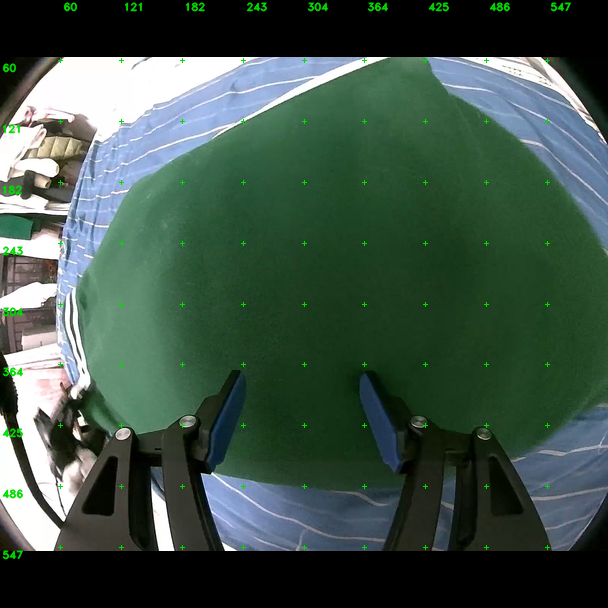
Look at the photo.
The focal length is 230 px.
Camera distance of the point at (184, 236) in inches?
6.2
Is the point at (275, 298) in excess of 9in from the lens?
No.
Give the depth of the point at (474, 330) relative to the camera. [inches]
4.6
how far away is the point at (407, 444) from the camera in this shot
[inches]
2.7
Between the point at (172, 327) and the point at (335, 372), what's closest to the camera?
point at (335, 372)
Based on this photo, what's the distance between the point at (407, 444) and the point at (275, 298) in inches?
4.2
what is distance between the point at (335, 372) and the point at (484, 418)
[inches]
4.5
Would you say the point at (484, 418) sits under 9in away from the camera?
Yes.
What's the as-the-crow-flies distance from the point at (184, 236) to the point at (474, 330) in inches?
8.4
